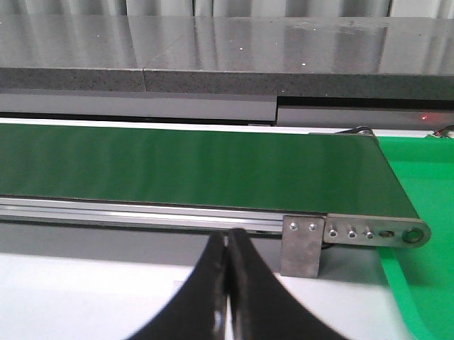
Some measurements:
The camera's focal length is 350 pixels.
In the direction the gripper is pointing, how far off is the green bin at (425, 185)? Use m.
Around 0.296 metres to go.
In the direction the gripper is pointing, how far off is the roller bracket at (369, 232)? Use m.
Around 0.142 metres to go.
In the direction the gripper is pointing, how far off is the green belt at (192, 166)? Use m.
Around 0.234 metres to go.
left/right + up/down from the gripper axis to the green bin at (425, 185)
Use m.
It's 0.248 metres right and 0.108 metres down.
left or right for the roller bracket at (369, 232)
Easy: right.
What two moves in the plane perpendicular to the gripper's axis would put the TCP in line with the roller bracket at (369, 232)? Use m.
Go 0.113 metres right and 0.080 metres down.
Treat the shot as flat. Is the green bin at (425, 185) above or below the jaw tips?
The green bin at (425, 185) appears above the jaw tips in the shot.
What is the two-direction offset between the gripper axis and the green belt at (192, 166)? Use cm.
Move 3.5 centimetres left and 5.7 centimetres down.
